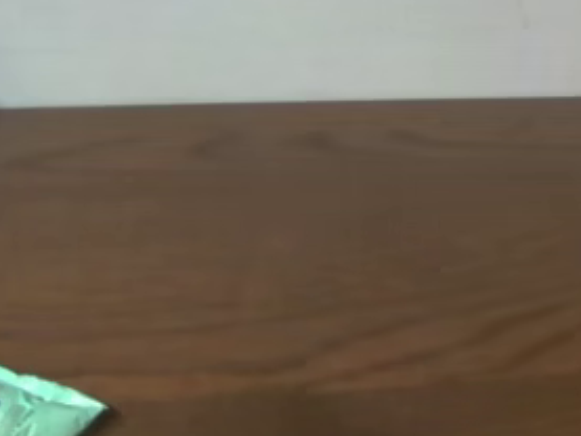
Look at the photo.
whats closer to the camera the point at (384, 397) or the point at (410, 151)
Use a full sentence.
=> Of the point at (384, 397) and the point at (410, 151), the shallower in depth is the point at (384, 397).
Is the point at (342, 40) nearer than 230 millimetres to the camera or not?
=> no
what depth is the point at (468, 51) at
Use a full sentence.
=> The point at (468, 51) has a depth from the camera of 592 millimetres.
